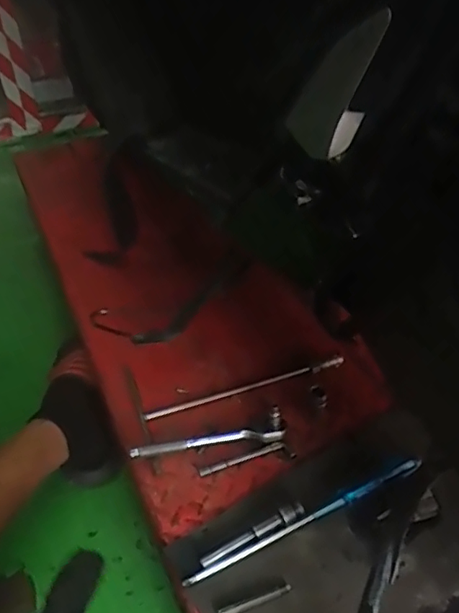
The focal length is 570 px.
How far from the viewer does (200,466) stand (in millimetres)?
687

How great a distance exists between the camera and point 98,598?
722mm

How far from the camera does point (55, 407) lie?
938 millimetres

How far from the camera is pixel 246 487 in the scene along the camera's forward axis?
0.669 metres

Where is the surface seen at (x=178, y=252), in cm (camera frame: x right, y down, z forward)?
(-9.0, -9.5, 99.5)

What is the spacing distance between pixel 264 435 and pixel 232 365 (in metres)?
0.173

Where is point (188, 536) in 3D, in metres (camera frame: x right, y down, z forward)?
(-0.044, 0.249, 0.615)

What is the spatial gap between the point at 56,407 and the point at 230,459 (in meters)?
0.376

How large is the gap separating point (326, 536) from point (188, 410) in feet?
0.821

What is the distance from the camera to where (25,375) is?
1.528 meters

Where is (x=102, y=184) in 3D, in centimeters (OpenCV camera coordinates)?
(-24.0, -23.1, 107.3)

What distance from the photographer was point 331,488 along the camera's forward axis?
0.642m

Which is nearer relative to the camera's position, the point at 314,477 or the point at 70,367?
the point at 314,477

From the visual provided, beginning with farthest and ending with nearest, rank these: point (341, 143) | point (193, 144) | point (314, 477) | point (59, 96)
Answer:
point (59, 96), point (193, 144), point (314, 477), point (341, 143)

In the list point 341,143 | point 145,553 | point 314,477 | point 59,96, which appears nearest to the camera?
point 341,143

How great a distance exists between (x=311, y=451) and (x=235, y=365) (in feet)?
0.670

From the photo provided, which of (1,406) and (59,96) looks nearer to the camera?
(1,406)

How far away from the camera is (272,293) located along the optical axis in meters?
0.804

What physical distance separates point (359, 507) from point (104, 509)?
1.257ft

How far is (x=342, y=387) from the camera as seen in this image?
78.0 cm

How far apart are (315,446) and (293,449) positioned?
29mm

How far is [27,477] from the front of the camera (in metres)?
0.694

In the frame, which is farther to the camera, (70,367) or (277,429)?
(70,367)
